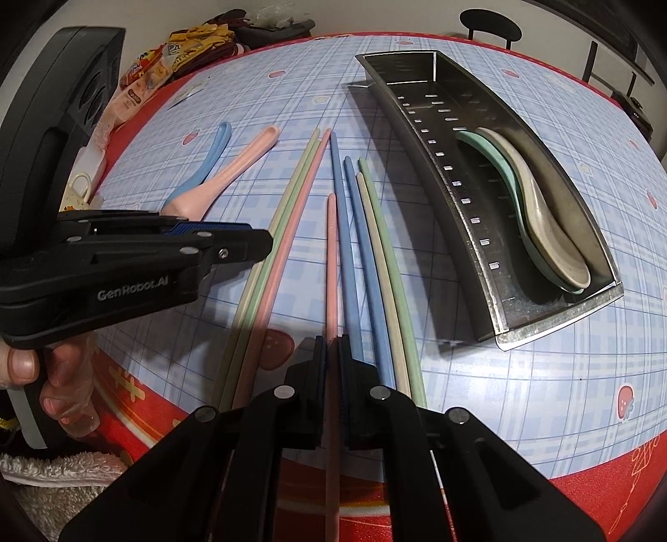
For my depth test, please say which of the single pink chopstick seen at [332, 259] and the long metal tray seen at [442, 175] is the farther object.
I think the single pink chopstick.

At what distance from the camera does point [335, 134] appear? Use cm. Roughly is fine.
Point [335, 134] sits about 19cm away.

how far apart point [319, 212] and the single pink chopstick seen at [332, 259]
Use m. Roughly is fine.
Approximately 0.04m.

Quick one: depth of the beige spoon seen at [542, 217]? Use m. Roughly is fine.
Somewhere near 0.11m.

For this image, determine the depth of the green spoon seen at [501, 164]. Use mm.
131mm.

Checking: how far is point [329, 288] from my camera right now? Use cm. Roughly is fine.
Maybe 14cm.

